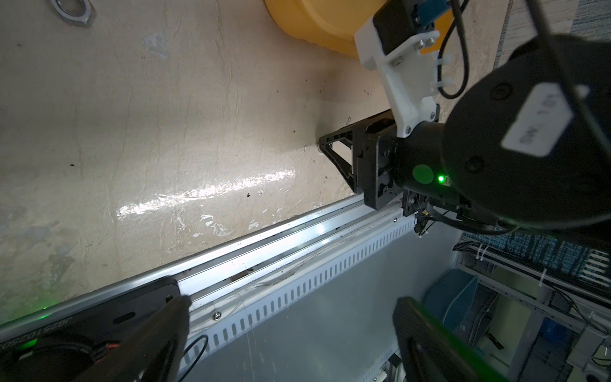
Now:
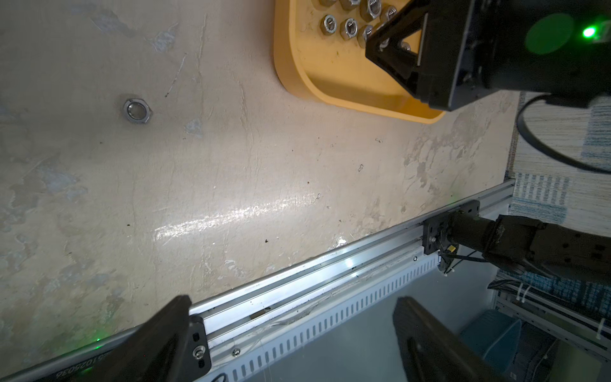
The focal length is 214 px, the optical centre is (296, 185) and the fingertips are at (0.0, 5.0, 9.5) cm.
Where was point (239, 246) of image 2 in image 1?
[218, 200]
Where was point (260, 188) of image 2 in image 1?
[240, 133]
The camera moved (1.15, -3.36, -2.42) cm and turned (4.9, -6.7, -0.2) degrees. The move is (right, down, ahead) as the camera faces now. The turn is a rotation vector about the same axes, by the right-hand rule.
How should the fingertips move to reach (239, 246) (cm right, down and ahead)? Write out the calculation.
Match in image 1: (218, 200)
Lens distortion: small, but non-square pixels can throw off triangulation
Depth by eye ≈ 24.8 cm
Right of the camera ≈ -6.6 cm
Down from the camera ≈ 6.6 cm
Offset = (right, down, depth) - fingertips = (-6.6, 6.6, 24.8) - (0.0, 5.0, 9.5) = (-6.6, 1.6, 15.3) cm
Between the fingers? no
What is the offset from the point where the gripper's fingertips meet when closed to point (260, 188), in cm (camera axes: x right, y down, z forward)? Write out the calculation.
Match in image 1: (240, 133)
Lens distortion: small, but non-square pixels can throw off triangulation
Depth by eye ≈ 24.6 cm
Right of the camera = (x - centre x) · depth / focal length = (260 - 296) · 24.6 / 214 = -4.1 cm
Down from the camera = (y - centre y) · depth / focal length = (188 - 185) · 24.6 / 214 = 0.3 cm
Offset = (right, down, depth) - fingertips = (-4.1, 0.3, 24.6) - (0.0, 5.0, 9.5) = (-4.1, -4.7, 15.1) cm
Between the fingers? no
